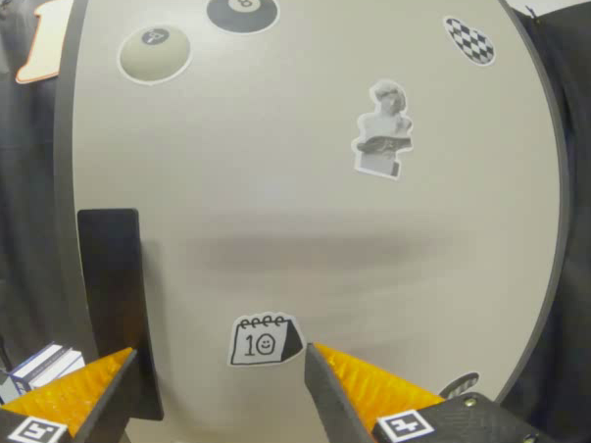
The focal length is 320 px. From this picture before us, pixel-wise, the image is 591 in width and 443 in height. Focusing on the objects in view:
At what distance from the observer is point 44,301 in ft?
1.917

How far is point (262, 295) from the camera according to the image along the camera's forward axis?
0.143 meters

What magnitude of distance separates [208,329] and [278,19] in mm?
181

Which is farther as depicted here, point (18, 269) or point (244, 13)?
point (18, 269)

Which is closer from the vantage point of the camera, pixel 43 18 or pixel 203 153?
pixel 203 153

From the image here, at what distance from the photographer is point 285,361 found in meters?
0.149

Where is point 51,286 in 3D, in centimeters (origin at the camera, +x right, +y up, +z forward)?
(-57.0, -18.2, 58.8)

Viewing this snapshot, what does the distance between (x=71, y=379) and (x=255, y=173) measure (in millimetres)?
127

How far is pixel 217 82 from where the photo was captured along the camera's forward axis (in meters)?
0.131

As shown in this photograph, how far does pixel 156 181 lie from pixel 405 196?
0.384 feet

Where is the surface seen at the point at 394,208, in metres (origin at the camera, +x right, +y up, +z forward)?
(0.049, 0.007, 0.152)

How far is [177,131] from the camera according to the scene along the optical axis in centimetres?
13.0

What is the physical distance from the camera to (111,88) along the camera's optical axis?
12.2 centimetres

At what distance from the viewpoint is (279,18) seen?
5.27 inches

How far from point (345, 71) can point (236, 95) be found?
0.056 meters

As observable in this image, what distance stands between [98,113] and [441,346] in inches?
9.33

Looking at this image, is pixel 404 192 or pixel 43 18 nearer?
pixel 404 192

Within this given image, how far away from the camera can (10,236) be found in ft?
1.772

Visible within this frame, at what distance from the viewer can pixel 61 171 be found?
120 millimetres

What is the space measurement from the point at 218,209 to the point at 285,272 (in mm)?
45

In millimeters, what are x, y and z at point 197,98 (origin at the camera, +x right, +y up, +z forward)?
(-41, 64, 130)
